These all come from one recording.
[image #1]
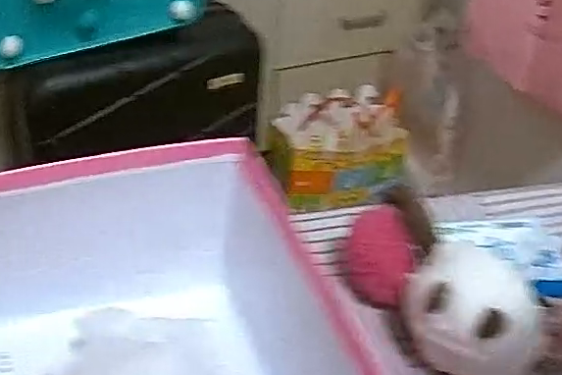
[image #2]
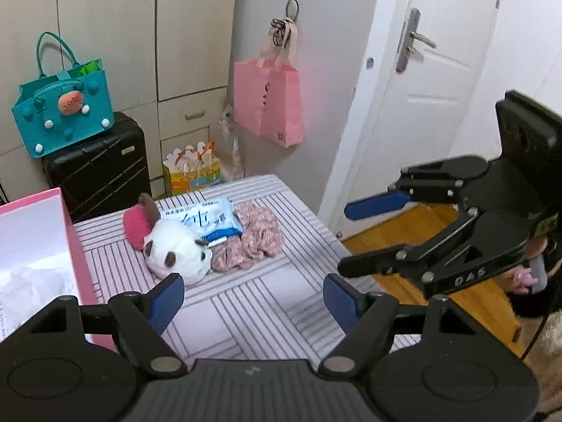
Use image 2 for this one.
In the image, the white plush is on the left.
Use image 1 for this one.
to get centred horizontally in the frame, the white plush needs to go left.
